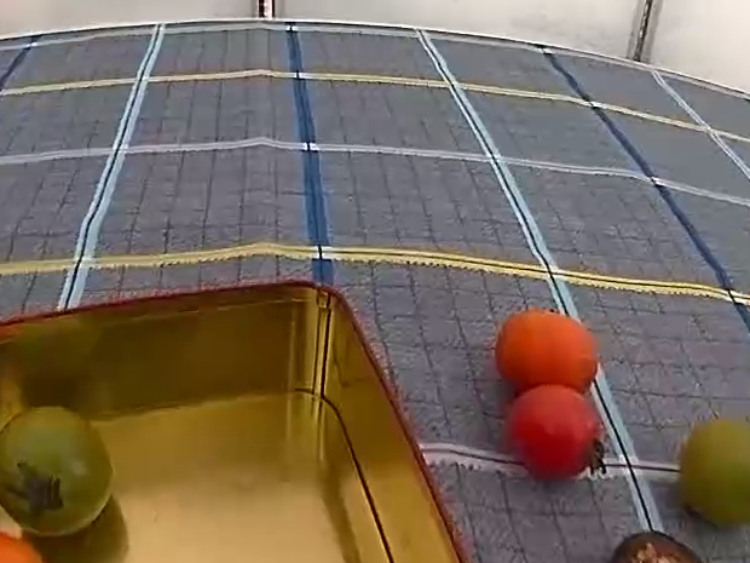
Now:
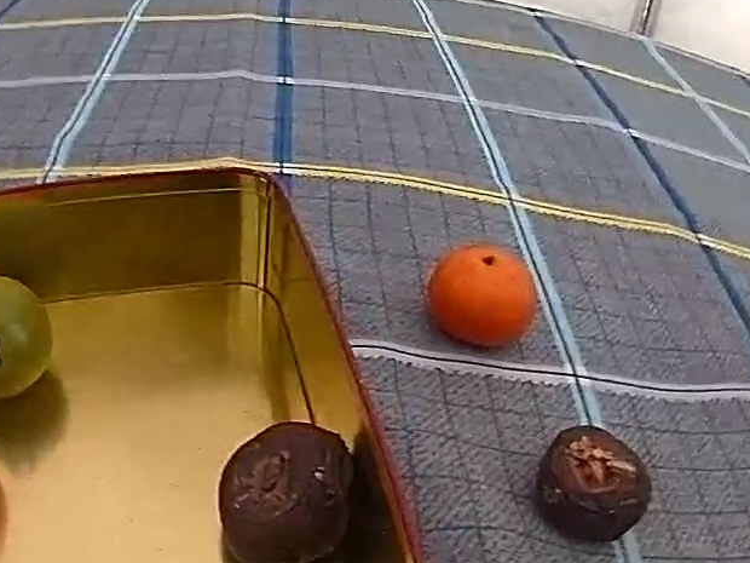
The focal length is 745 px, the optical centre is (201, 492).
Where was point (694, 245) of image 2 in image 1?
[728, 304]
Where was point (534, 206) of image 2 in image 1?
[572, 277]
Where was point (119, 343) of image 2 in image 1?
[178, 464]
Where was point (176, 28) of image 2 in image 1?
[189, 89]
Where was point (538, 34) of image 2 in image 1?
[550, 74]
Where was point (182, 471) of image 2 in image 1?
out of view
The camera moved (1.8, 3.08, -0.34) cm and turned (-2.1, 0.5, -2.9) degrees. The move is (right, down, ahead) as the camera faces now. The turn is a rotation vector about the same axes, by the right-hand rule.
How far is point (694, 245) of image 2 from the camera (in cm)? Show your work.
Same point in image 1: (728, 304)
Lens distortion: too large to triangulate
Depth by eye ≈ 28.3 cm
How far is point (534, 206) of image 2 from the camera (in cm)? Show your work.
Same point in image 1: (572, 277)
Lens distortion: too large to triangulate
Depth by eye ≈ 29.1 cm
